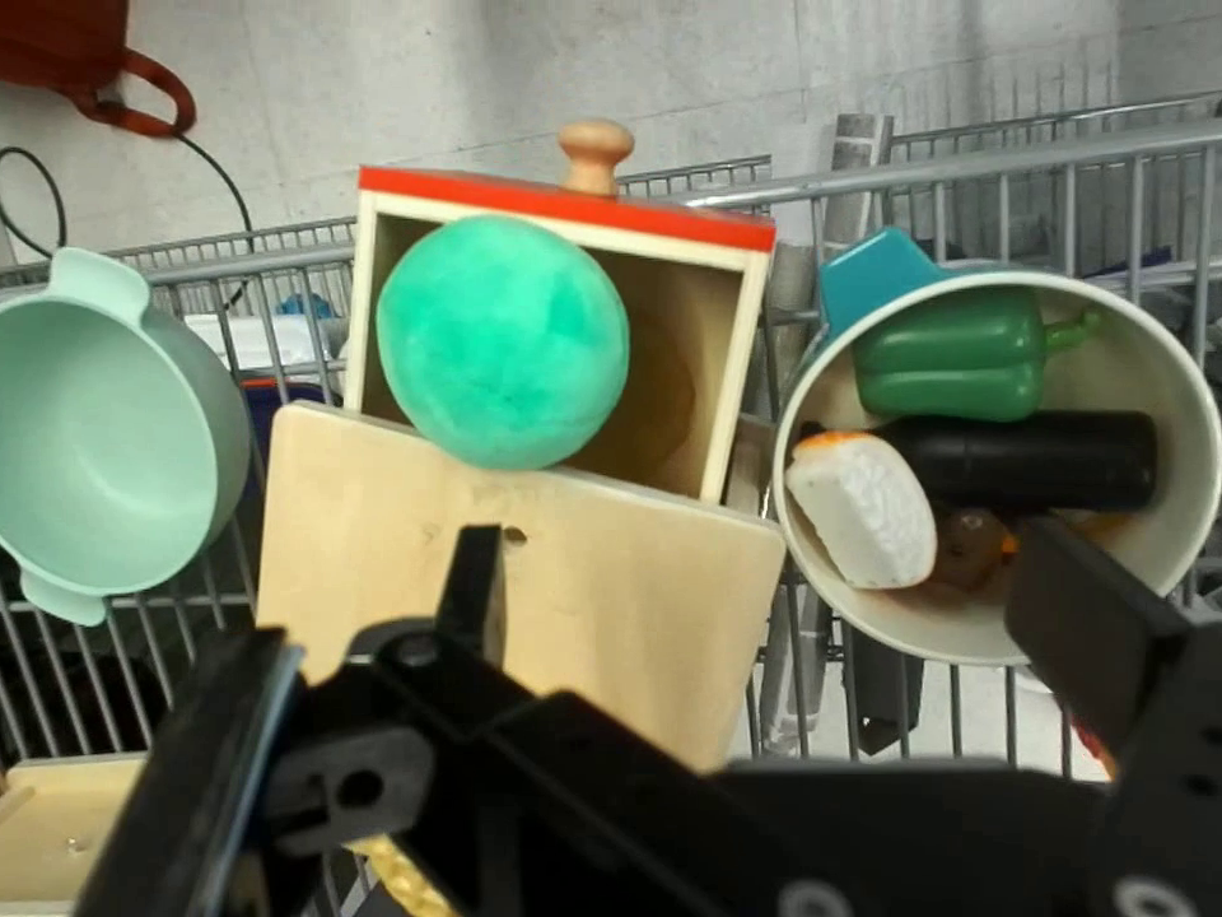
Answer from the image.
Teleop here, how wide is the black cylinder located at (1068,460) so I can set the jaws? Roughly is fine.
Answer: 1 inch.
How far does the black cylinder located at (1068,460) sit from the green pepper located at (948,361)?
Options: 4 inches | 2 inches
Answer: 2 inches
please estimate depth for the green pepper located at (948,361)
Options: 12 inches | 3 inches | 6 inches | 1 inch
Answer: 12 inches
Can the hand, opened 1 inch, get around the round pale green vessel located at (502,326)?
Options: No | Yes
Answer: No
